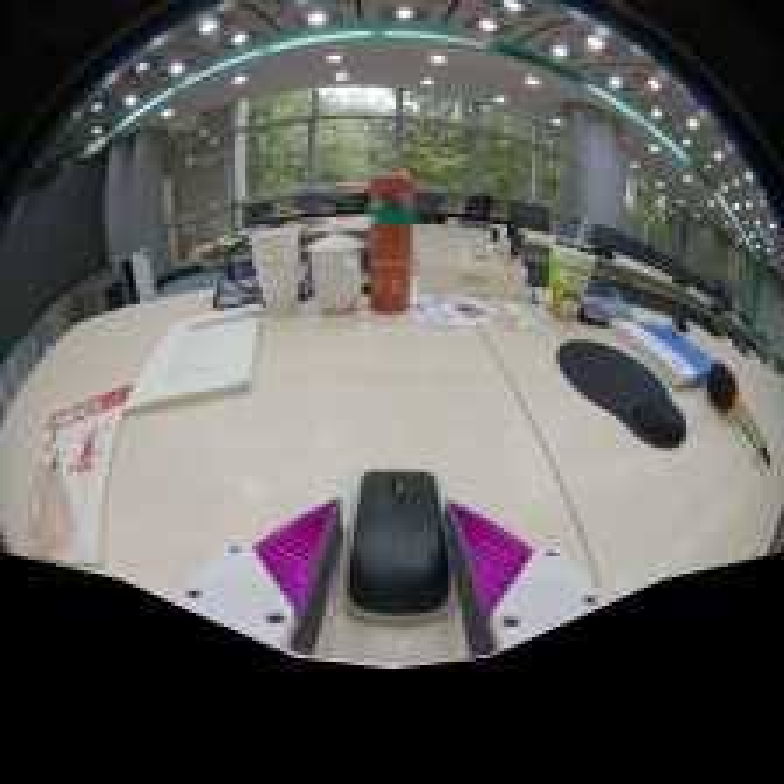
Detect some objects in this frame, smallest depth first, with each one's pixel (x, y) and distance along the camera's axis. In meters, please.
black mouse pad: [617, 383]; 0.332 m
white notepad: [204, 355]; 0.348 m
red bottle: [393, 190]; 0.364 m
white lidded mug: [274, 250]; 0.391 m
white lidded mug: [334, 257]; 0.405 m
white paper cup: [568, 271]; 0.414 m
colorful sticker sheet: [428, 309]; 0.493 m
beige box: [449, 264]; 0.556 m

